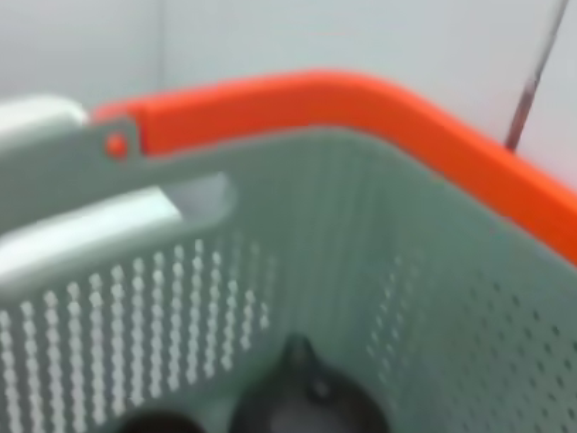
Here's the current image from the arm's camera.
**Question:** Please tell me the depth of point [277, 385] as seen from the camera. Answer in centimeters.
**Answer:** about 43.1 centimeters

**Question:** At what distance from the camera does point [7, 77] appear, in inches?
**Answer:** about 28.2 inches

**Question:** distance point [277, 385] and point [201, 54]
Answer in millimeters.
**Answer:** about 317 millimeters

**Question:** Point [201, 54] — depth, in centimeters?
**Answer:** about 66.1 centimeters

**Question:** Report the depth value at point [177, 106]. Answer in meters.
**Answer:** about 0.338 meters

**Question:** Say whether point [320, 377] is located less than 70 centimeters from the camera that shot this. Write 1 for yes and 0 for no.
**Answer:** 1

